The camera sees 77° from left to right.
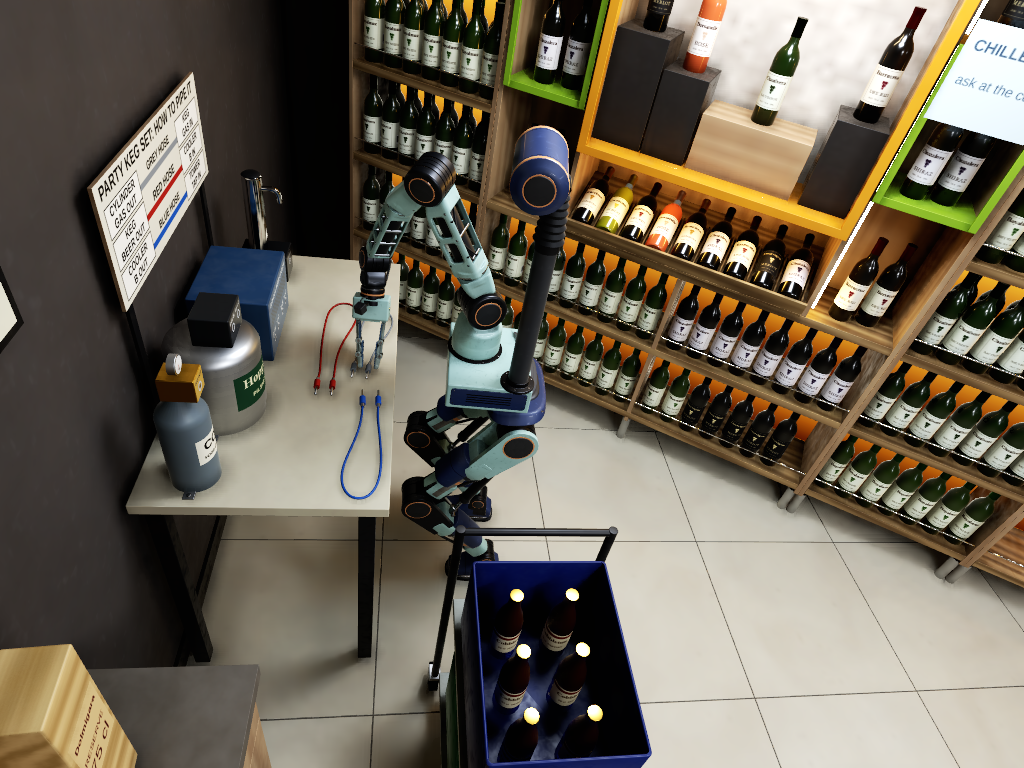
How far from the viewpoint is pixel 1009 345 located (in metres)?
2.034

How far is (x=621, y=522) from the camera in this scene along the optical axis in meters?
2.501

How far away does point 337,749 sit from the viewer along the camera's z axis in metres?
1.751

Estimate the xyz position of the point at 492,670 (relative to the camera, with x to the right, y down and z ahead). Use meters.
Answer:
(-0.044, 0.646, 1.440)

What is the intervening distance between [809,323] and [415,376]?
5.445 feet

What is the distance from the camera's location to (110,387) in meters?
1.288

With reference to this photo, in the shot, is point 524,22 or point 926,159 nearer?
point 926,159

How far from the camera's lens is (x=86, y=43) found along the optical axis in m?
1.123

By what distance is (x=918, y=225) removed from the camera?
215.5 centimetres

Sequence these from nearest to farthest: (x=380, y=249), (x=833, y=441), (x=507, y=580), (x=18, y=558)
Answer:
(x=18, y=558), (x=507, y=580), (x=380, y=249), (x=833, y=441)

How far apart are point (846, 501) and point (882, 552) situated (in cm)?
28.5

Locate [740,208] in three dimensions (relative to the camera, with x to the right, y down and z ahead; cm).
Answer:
(84.8, -65.2, 237.2)

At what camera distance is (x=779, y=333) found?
7.595 ft

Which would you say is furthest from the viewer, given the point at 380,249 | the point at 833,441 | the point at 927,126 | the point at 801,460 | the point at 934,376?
the point at 801,460

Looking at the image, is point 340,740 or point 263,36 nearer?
point 340,740

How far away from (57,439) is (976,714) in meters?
2.740

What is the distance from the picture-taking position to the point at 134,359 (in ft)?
4.594

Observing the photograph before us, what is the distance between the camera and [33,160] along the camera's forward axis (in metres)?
0.980

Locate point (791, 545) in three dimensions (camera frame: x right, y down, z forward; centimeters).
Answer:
(111.6, 64.5, 255.1)

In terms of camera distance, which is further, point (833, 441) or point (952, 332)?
point (833, 441)

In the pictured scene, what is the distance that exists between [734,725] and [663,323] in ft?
4.491

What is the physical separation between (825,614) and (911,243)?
132.9 cm

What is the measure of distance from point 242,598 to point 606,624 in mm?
1250
